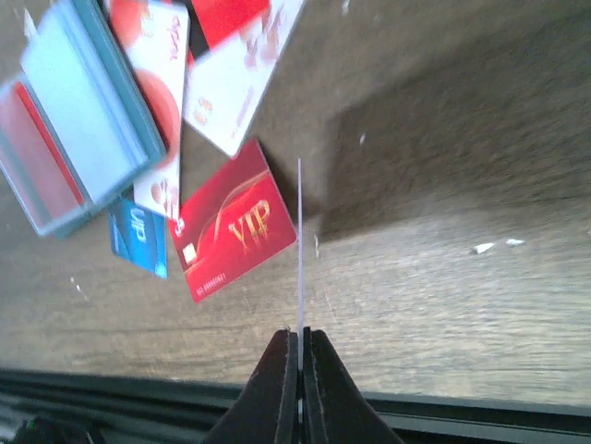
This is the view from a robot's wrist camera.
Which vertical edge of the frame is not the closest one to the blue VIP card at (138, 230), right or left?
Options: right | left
right
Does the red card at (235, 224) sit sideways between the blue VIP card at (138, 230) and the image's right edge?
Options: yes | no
yes
